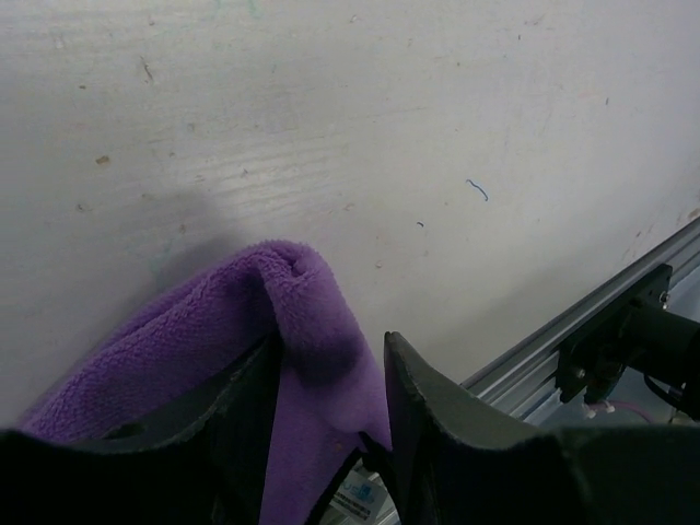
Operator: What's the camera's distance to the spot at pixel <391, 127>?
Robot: It's roughly 0.186 metres from the lens.
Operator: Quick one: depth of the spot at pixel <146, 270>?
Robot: It's about 0.144 metres away.
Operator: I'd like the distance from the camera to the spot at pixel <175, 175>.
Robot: 0.139 metres from the camera.
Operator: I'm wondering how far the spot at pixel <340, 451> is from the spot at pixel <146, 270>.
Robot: They're about 0.120 metres apart.
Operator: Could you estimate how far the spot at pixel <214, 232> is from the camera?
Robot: 0.154 metres.
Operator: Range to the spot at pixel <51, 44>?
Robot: 0.111 metres or so.
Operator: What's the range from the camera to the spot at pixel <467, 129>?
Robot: Maybe 0.214 metres.
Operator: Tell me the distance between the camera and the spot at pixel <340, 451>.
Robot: About 0.199 metres.
